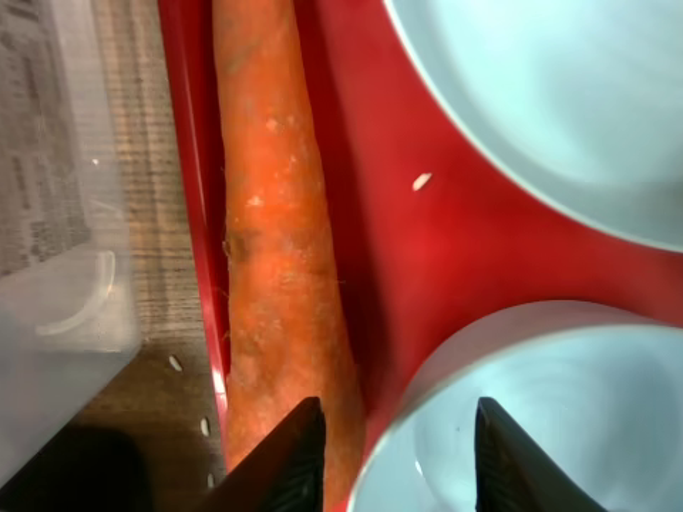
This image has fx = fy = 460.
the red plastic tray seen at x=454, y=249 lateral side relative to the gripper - right
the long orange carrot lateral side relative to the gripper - left
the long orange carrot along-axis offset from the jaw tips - 2 cm
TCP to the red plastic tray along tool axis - 5 cm
